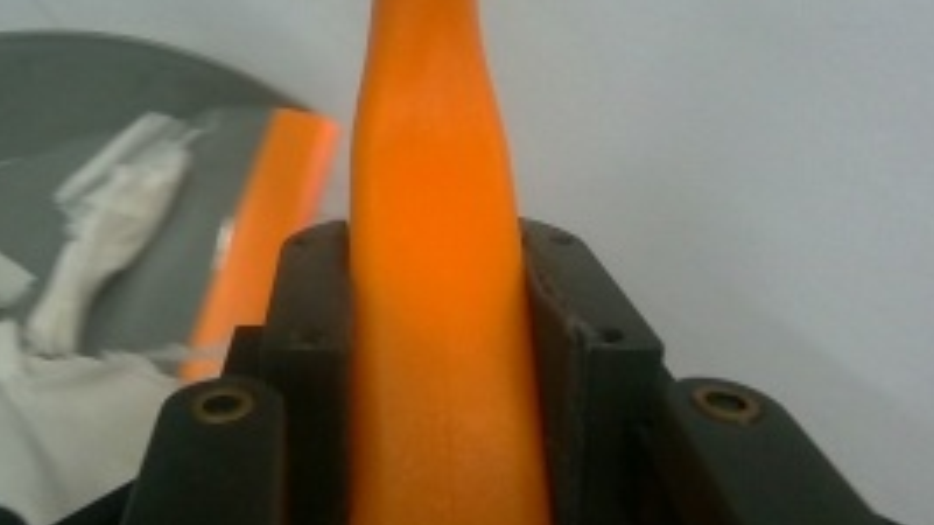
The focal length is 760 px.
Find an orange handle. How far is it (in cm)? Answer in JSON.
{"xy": [449, 512], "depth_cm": 7.7}
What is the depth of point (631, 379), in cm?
7.5
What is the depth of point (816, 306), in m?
0.153
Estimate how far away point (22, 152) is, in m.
0.211
